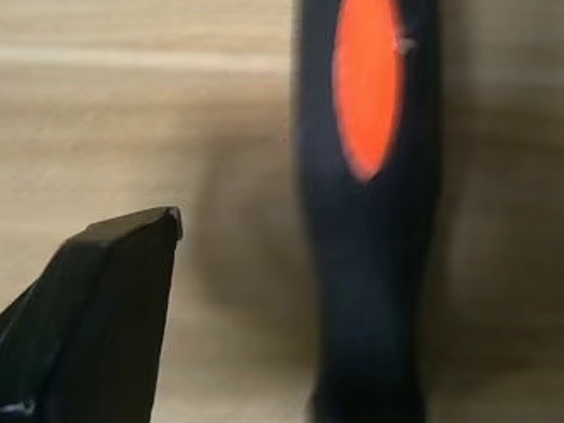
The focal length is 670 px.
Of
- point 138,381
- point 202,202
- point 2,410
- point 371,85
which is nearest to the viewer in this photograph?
point 2,410

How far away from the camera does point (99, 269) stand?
2.99 inches

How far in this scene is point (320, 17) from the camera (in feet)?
0.362

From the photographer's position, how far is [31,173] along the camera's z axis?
135 mm

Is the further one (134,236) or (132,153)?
(132,153)

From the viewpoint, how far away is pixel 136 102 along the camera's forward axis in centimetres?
13.4

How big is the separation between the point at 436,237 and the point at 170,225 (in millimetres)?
49

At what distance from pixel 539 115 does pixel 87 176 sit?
0.288 ft

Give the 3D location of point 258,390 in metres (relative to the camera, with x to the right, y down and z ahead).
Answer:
(-0.004, 0.031, 0.120)

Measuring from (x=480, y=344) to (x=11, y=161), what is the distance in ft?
0.316

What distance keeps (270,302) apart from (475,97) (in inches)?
2.14

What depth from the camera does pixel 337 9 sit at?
10.9 cm

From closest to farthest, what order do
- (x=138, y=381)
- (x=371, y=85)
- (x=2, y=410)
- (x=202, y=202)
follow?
1. (x=2, y=410)
2. (x=138, y=381)
3. (x=371, y=85)
4. (x=202, y=202)

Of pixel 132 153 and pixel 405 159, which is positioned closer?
pixel 405 159

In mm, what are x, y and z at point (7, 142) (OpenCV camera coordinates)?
(-54, -14, 137)

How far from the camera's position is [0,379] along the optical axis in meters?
0.066

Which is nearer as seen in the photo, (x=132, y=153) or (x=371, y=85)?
(x=371, y=85)

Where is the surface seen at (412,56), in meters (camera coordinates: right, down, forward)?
(0.021, -0.025, 0.107)

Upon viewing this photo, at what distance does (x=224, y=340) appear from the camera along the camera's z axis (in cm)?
12.3

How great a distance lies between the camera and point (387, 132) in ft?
0.347

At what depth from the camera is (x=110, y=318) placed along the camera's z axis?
0.077 meters

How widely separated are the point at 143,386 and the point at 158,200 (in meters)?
0.049
